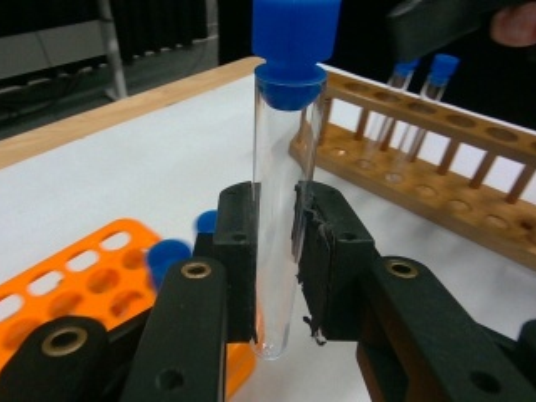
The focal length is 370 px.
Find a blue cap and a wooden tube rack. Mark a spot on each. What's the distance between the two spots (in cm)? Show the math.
Blue cap: at (170, 250), depth ≈ 12.2 cm
Wooden tube rack: at (520, 230), depth ≈ 29.2 cm
Offset across the image ≈ 24.9 cm
Depth offset = 29.2 - 12.2 = 17.0 cm
Distance = √(offset across the image² + depth offset²) = √(24.9² + 17.0²) = 30.1 cm
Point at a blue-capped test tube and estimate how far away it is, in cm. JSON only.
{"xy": [293, 22], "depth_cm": 5.3}
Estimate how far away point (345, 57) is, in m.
1.061
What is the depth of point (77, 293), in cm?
19.4
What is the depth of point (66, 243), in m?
0.286
